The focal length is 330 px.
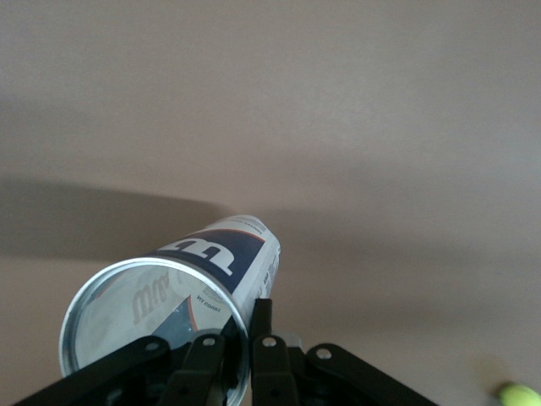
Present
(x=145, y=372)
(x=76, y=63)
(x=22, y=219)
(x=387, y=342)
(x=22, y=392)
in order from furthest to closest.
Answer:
(x=387, y=342) > (x=22, y=392) > (x=22, y=219) > (x=76, y=63) > (x=145, y=372)

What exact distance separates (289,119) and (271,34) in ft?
0.283

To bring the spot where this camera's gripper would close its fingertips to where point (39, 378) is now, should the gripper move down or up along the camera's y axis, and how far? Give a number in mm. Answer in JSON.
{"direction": "down", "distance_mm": 129}

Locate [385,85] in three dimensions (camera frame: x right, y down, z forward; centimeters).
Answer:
(13.1, -14.0, 37.8)

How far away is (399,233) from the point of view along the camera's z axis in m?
0.443

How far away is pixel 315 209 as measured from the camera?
0.398m

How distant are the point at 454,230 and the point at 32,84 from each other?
0.527m

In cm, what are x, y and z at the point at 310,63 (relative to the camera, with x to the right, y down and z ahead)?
(4.0, -15.2, 34.8)

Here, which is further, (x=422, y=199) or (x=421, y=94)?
(x=422, y=199)

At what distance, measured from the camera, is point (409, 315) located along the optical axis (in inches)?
19.36

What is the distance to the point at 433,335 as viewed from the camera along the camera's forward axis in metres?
0.518

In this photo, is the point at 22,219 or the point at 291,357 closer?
the point at 291,357

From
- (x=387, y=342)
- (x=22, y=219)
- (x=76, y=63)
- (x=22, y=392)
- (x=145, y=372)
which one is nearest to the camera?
(x=145, y=372)

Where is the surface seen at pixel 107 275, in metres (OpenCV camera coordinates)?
(-0.070, 0.029, 0.138)

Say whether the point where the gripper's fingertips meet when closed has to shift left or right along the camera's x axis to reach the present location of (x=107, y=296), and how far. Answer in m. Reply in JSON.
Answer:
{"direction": "left", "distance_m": 0.070}

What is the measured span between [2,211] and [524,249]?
0.697 meters

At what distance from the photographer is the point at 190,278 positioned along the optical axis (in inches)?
8.24

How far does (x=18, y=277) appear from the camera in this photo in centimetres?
32.7

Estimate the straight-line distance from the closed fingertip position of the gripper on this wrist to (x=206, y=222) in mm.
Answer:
215

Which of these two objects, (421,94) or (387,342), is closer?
(421,94)

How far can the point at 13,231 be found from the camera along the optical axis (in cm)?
31.4

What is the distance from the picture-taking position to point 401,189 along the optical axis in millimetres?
424

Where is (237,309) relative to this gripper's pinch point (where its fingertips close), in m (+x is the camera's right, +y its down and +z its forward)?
(-0.003, -0.022, -0.036)

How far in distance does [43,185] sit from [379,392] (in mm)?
339

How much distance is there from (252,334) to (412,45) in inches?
14.91

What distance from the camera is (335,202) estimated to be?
40.3 cm

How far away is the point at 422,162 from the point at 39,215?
0.439 m
